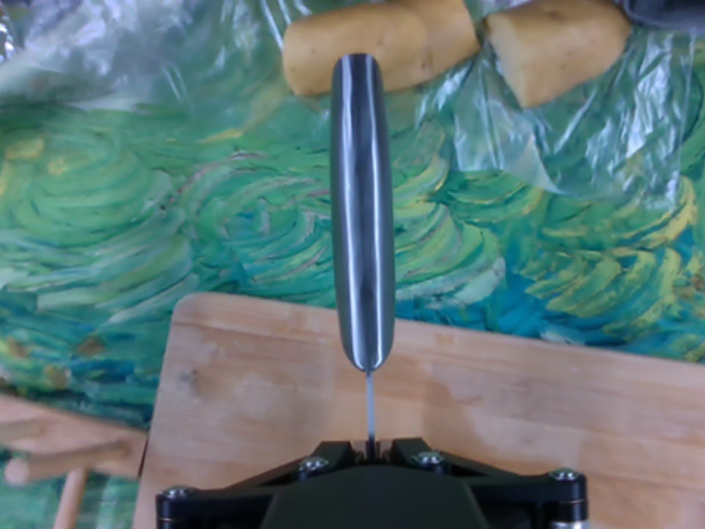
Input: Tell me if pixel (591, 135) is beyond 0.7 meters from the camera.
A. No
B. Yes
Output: A
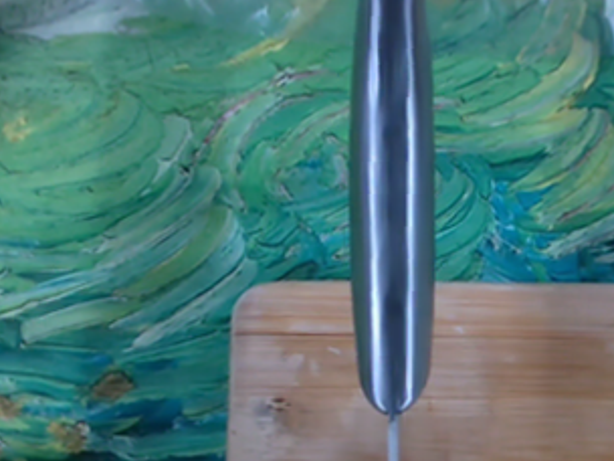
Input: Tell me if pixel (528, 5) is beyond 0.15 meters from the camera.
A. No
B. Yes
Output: B
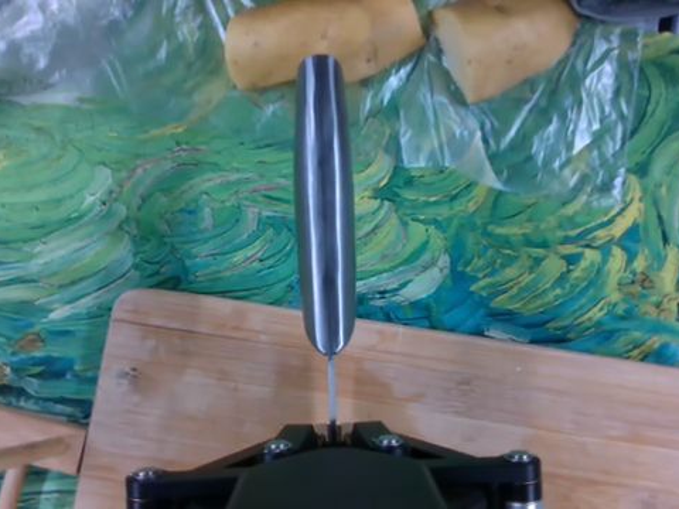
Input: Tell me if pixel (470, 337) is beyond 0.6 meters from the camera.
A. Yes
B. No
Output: B
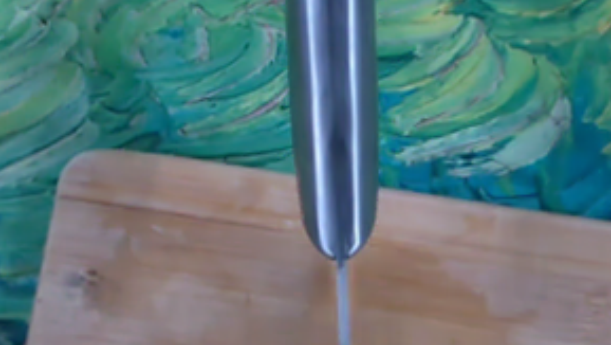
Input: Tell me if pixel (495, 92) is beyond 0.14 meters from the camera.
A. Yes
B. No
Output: A
